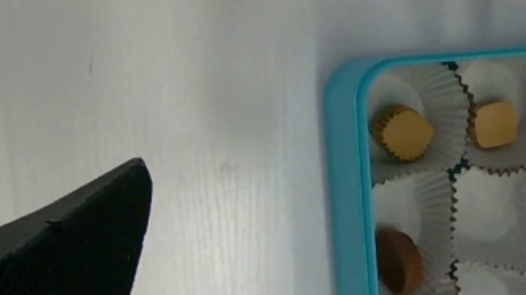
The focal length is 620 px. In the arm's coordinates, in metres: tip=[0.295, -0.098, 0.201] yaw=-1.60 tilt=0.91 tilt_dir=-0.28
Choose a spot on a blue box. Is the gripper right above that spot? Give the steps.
Blue box: at (348, 84)
Going straight down, the gripper lands at: (231, 133)
Offset right in the picture ≈ 0.052 m
Offset up in the picture ≈ 0.026 m
Picture right, in the arm's axes = (cos(yaw), sin(yaw)) = (cos(-1.60), sin(-1.60)) = (-0.029, -1.000)
Picture up, in the arm's axes = (-sin(yaw), cos(yaw)) = (1.000, -0.029)
Move = offset right · picture right + offset up · picture up = 0.052 · (-0.029, -1.000) + 0.026 · (1.000, -0.029) = (0.024, -0.053) m
Goal = tip + move = (0.295, -0.098) + (0.024, -0.053) = (0.319, -0.151) m
Length of the move = √(0.024² + (-0.053)²) = 0.058 m
Lined up (within 0.02 m)? 0.058 ≥ 0.02, so no
